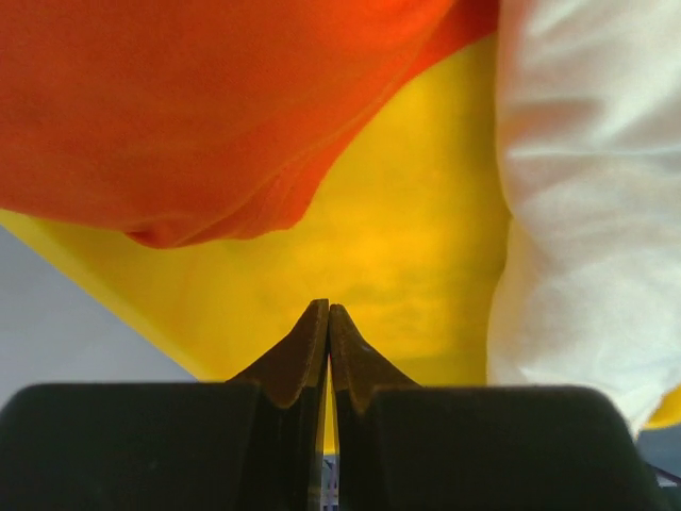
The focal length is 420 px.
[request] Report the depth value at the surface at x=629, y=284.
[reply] Around 13.8 cm.
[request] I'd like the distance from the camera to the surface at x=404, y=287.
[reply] Around 24.2 cm.
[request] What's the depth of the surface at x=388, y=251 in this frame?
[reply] Around 21.8 cm.
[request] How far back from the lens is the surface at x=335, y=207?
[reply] Around 19.4 cm.
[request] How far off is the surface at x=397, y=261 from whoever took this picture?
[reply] Around 22.4 cm.
